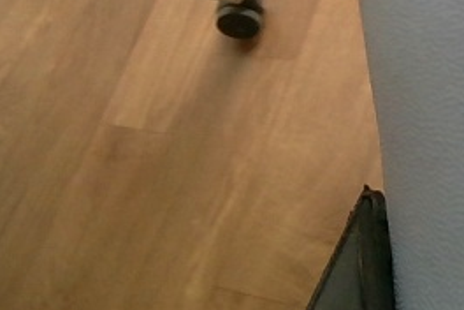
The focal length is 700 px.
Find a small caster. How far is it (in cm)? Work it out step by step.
Location: (239, 20)
Opposite edges: (217, 14), (262, 14)
Span in the image = 262 - 217 = 45 px
Physical span ≈ 4.8 cm
Distance = focal length × physical span / span in the image = 700 × 4.8 / 45 = 74.7 cm
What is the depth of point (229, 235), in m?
0.650
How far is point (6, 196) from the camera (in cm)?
79.2
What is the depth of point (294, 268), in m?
0.607
